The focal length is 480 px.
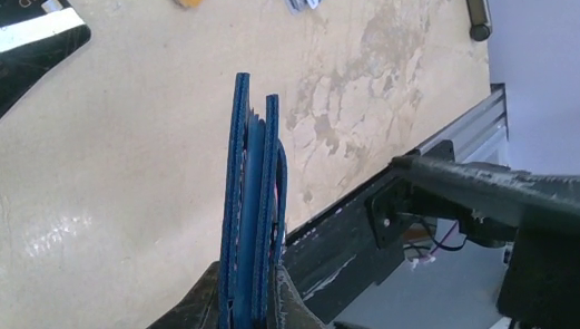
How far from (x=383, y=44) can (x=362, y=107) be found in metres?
0.083

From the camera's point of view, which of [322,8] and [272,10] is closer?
[272,10]

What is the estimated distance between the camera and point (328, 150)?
1.696 feet

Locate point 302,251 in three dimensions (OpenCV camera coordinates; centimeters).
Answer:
(1.2, 9.0, 49.2)

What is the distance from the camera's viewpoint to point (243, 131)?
4.61 inches

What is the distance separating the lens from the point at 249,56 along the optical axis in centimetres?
43.0

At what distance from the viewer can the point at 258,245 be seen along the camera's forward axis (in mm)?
108

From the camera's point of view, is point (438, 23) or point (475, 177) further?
point (438, 23)

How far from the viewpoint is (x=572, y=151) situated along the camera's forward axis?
2.511ft

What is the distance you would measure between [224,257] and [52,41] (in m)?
0.255

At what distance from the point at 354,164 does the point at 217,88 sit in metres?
0.207

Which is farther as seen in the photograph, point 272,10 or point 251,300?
point 272,10

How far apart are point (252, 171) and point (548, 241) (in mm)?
134

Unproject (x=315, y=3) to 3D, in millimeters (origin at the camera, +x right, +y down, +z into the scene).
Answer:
(23, -150, 460)

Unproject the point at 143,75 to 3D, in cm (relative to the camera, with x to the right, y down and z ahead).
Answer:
(-11.0, -6.6, 35.8)

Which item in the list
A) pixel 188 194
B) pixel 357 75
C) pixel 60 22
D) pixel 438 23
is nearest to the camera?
pixel 60 22

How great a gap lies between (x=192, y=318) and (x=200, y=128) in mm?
317

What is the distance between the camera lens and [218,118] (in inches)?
16.16

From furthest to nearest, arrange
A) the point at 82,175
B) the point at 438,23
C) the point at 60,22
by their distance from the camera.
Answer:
the point at 438,23
the point at 82,175
the point at 60,22

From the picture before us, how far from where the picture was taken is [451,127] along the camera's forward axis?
70.1 cm

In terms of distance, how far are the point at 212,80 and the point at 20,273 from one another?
205 millimetres

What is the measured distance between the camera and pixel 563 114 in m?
0.752

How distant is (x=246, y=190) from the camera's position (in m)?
0.113
